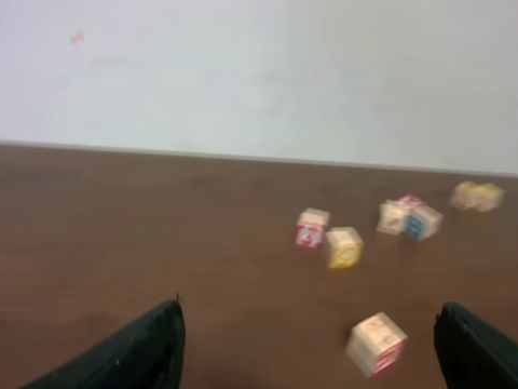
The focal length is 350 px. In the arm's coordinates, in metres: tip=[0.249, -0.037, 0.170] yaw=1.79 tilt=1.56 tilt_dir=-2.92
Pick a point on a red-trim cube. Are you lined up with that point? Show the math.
Red-trim cube: at (376, 343)
Going straight down, the gripper lands: below the picture
Error right in the picture ≈ 0.075 m
Error up in the picture ≈ 0.123 m
Picture right, in the arm's axes = (cos(yaw), sin(yaw)) = (cos(1.79), sin(1.79)) = (-0.217, 0.976)
Picture up, in the arm's axes = (-sin(yaw), cos(yaw)) = (-0.976, -0.217)
Move = error right · picture right + error up · picture up = 0.075 · (-0.217, 0.976) + 0.123 · (-0.976, -0.217) = (-0.136, 0.047) m
New position = tip + move = (0.249, -0.037) + (-0.136, 0.047) = (0.113, 0.010) m
Length of the move = √((-0.136)² + 0.047²) = 0.144 m
Lined up (within 0.02 m)? 0.144 ≥ 0.02, so no
